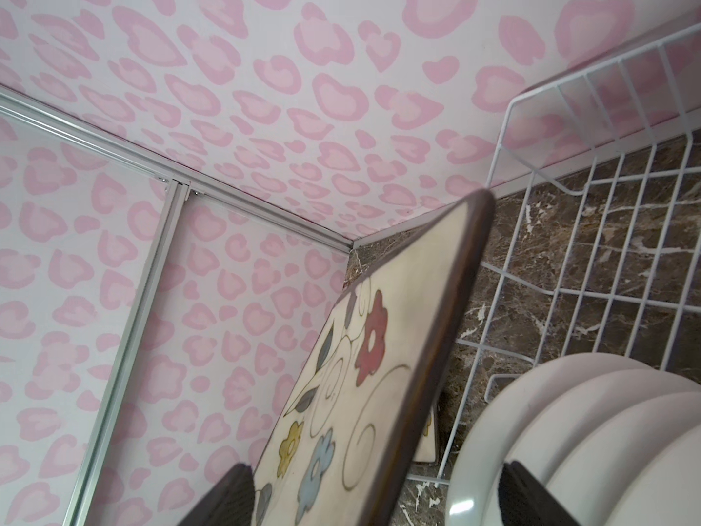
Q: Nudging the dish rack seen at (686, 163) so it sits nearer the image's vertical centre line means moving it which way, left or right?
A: left
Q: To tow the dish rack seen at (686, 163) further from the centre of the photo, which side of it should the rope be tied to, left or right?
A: right
